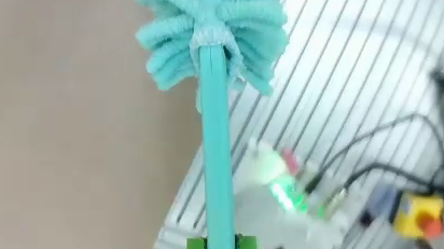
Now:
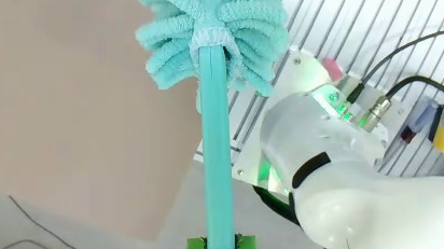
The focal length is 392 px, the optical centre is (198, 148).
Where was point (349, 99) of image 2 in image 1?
[307, 189]
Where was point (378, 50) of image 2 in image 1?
[337, 139]
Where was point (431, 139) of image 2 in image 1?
[391, 222]
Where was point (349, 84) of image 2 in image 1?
[307, 174]
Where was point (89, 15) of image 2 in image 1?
[51, 111]
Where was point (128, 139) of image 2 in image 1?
[87, 232]
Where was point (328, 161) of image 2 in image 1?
out of view
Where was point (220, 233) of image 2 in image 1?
moved
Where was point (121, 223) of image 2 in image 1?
out of view
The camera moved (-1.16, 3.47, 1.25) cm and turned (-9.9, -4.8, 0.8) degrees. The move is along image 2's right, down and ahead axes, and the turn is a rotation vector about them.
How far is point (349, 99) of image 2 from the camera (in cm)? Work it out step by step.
In image 1: (307, 189)
Lens distortion: too large to triangulate
Depth ≈ 56.2 cm
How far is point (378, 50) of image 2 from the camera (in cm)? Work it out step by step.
In image 1: (337, 139)
Lens distortion: too large to triangulate
Depth ≈ 56.9 cm
